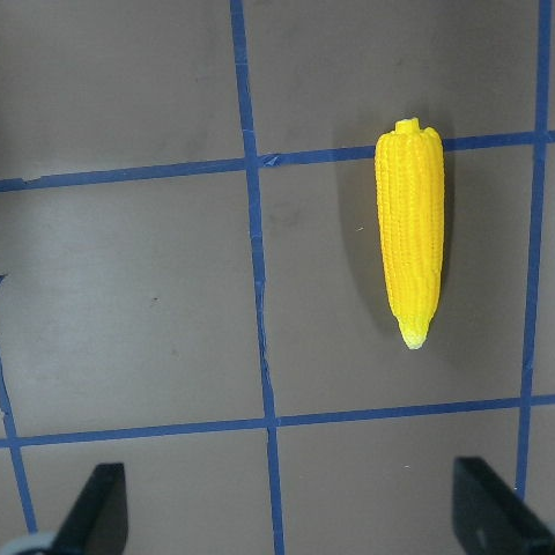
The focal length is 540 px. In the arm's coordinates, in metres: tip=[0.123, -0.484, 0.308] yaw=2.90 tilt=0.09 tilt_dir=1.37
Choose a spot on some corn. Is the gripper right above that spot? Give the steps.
Corn: at (409, 164)
Going straight down, the gripper lands at: (261, 277)
Gap right in the image ≈ 0.110 m
Gap up in the image ≈ 0.092 m
Image right, in the arm's axes = (cos(yaw), sin(yaw)) = (cos(2.90), sin(2.90)) = (-0.971, 0.239)
Image up, in the arm's axes = (-sin(yaw), cos(yaw)) = (-0.239, -0.971)
Move = gap right × image right + gap up × image up = 0.110 × (-0.971, 0.239) + 0.092 × (-0.239, -0.971) = (-0.129, -0.063) m
New position = tip + move = (0.123, -0.484) + (-0.129, -0.063) = (-0.006, -0.547) m
Distance to move = √((-0.129)² + (-0.063)²) = 0.144 m
Lined up (within 0.02 m)? 0.144 ≥ 0.02, so no
